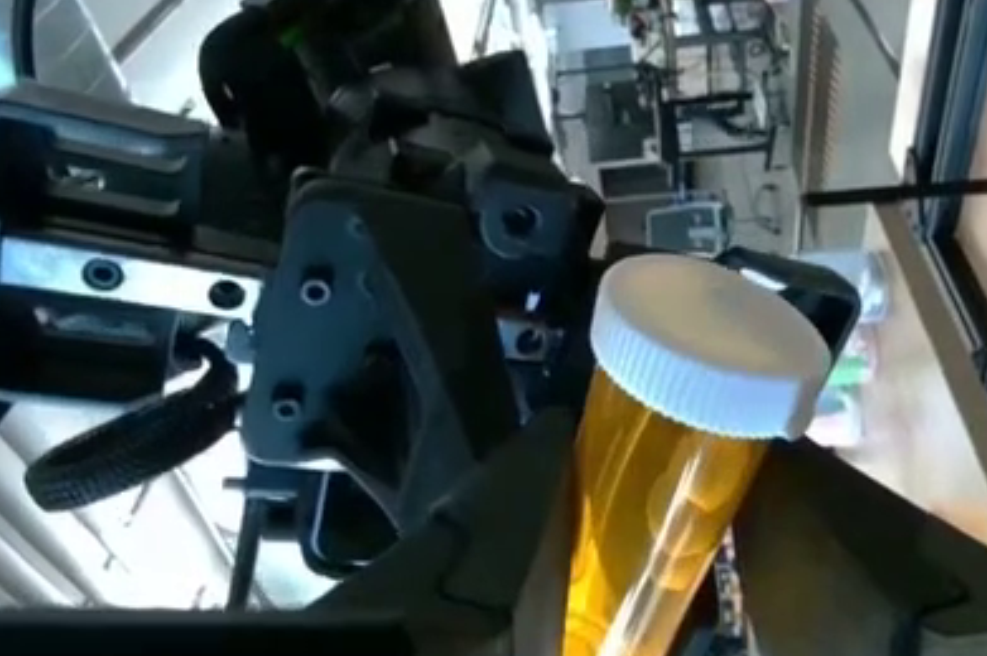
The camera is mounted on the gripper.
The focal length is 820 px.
With the gripper at the image centre, which of its sides is less likely to bump the white cap at (705, 346), left or right?
1: right
2: left
Answer: 2
Pushing the orange medicine bottle at (650, 515) from its left side in the image, would it travel toward the edge or the middle of the photo?
1: the edge
2: the middle
Answer: 1
